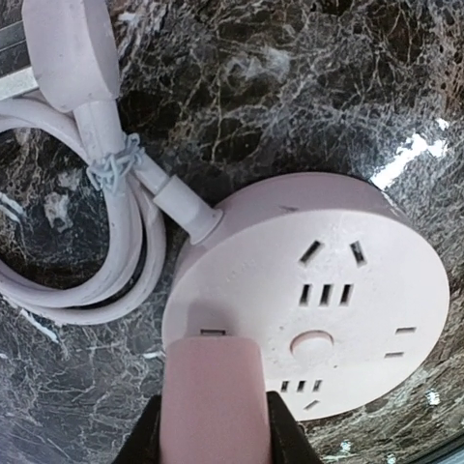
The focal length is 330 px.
If the pink plug at 215,392 should be pushed toward the round pink socket disc at 335,280, do the fingers go on its left or right side in the camera image? -> Left
Reading the image from its left edge, does the pink plug at 215,392 come later than the round pink socket disc at 335,280? -> No
